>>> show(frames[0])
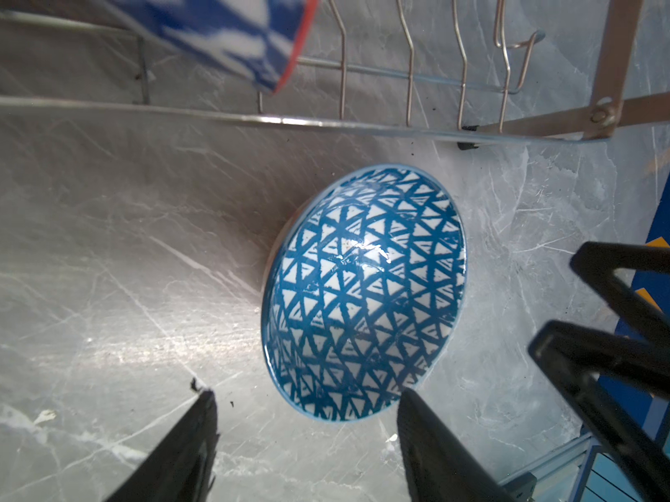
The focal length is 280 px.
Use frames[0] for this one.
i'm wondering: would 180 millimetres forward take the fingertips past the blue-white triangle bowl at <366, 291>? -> yes
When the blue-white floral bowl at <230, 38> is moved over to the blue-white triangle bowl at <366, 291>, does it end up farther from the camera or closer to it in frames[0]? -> farther
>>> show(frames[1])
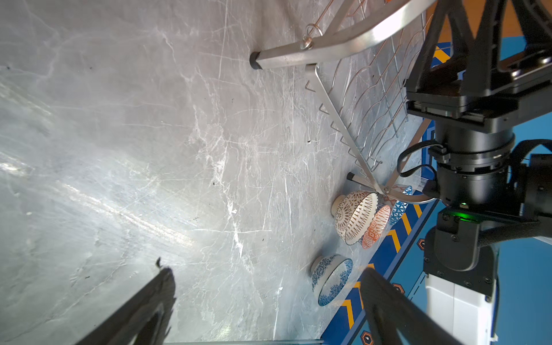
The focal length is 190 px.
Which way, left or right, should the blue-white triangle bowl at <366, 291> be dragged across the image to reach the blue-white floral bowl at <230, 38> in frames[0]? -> left
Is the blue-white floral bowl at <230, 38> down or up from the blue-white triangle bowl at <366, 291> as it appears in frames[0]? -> up
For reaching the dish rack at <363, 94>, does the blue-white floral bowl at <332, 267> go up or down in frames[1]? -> up
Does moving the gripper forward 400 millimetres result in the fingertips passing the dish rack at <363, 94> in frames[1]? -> yes
